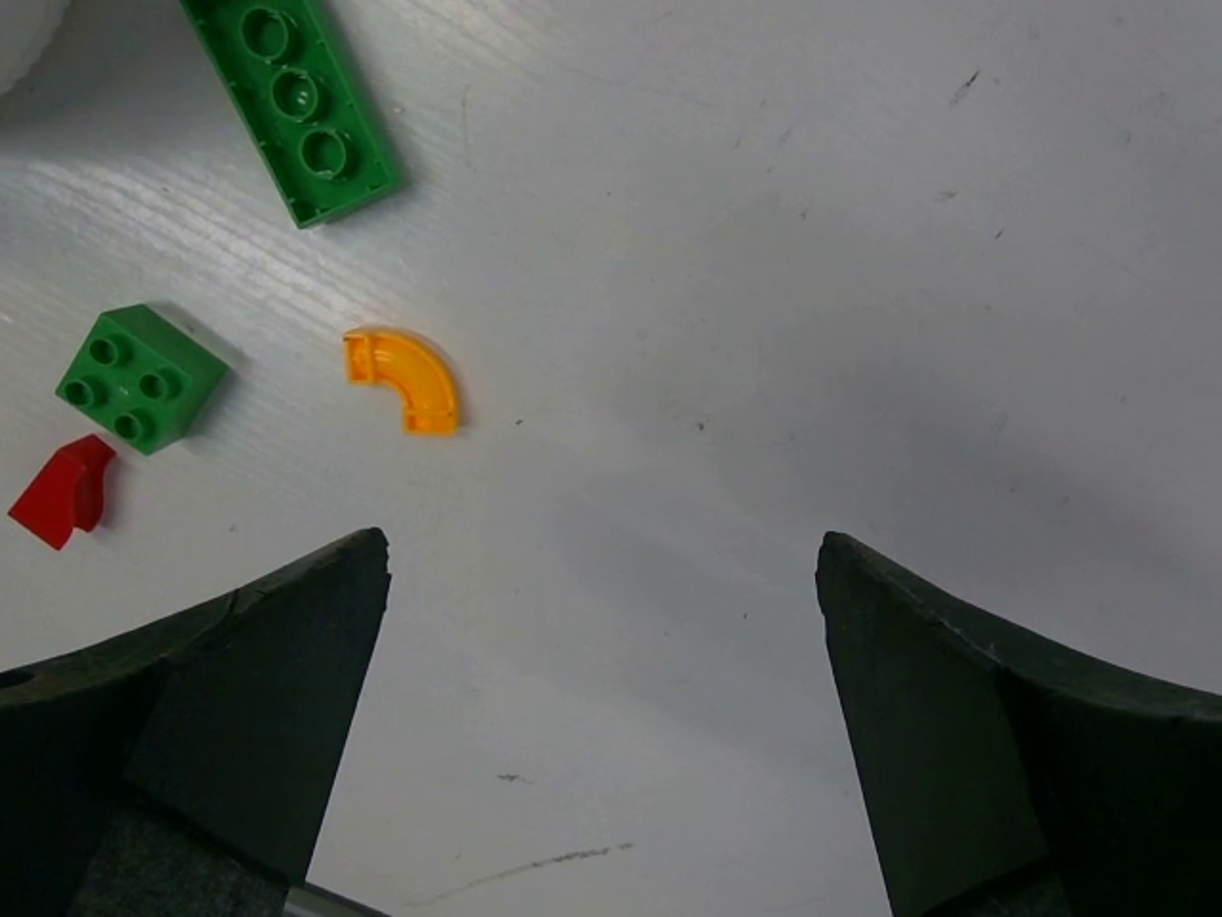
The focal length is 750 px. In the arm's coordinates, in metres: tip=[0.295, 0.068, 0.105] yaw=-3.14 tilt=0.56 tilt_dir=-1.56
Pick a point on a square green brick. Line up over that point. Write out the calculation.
Square green brick: pixel (138, 379)
Going straight down, the gripper lands at: (616, 419)
Gap right in the picture ≈ -0.138 m
Gap up in the picture ≈ 0.018 m
Picture right, in the arm's axes = (cos(yaw), sin(yaw)) = (cos(-3.14), sin(-3.14)) = (-1.000, -0.002)
Picture up, in the arm's axes = (-sin(yaw), cos(yaw)) = (0.002, -1.000)
Move = gap right * picture right + gap up * picture up = -0.138 * (-1.000, -0.002) + 0.018 * (0.002, -1.000) = (0.138, -0.018) m
New position = tip + move = (0.295, 0.068) + (0.138, -0.018) = (0.433, 0.050) m
Length of the move = sqrt(0.138^2 + (-0.018)^2) = 0.139 m
Lined up before moving (within 0.02 m)? 0.139 >= 0.02, so no
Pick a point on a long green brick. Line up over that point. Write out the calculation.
Long green brick: pixel (296, 106)
Going straight down, the gripper lands at: (616, 419)
Gap right in the picture ≈ -0.087 m
Gap up in the picture ≈ 0.092 m
Picture right, in the arm's axes = (cos(yaw), sin(yaw)) = (cos(-3.14), sin(-3.14)) = (-1.000, -0.002)
Picture up, in the arm's axes = (-sin(yaw), cos(yaw)) = (0.002, -1.000)
Move = gap right * picture right + gap up * picture up = -0.087 * (-1.000, -0.002) + 0.092 * (0.002, -1.000) = (0.087, -0.092) m
New position = tip + move = (0.295, 0.068) + (0.087, -0.092) = (0.382, -0.024) m
Length of the move = sqrt(0.087^2 + (-0.092)^2) = 0.127 m
Lined up before moving (within 0.02 m)? 0.127 >= 0.02, so no
